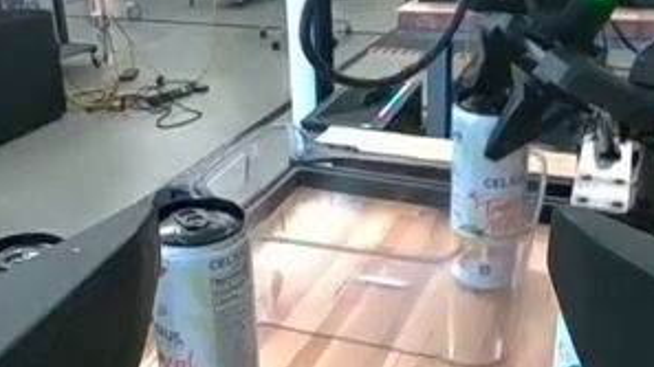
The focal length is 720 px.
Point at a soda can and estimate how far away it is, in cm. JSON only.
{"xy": [494, 223], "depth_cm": 50.5}
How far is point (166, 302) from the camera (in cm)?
37.0
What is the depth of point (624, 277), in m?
0.086
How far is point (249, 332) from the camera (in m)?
0.394
